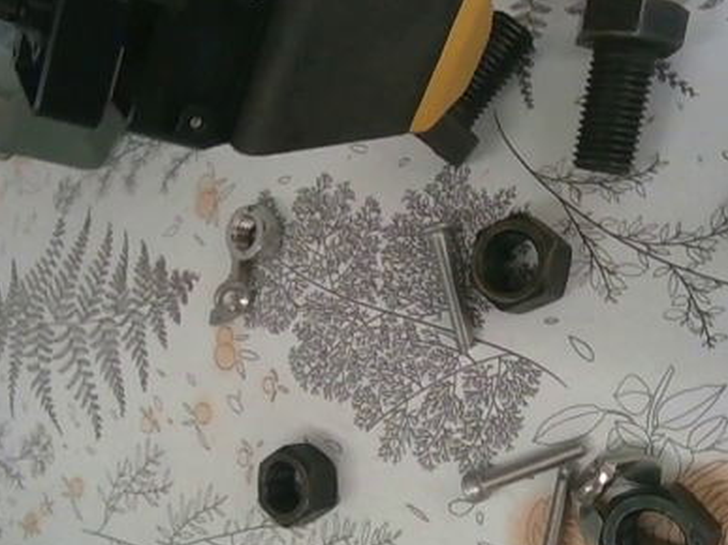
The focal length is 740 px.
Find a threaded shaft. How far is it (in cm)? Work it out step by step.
Location: (623, 68)
Edge pixels: (602, 172), (628, 43)
Size in the image = sqrt((628 - 602)^2 + (172 - 43)^2) = 132 px
Actual size ≈ 3.0 cm
Depth = focal length * actual size / size in the image = 740 * 3.0 / 132 = 16.8 cm
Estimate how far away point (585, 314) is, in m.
0.193
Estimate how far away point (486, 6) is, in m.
0.152
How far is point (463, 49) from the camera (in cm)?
15.2
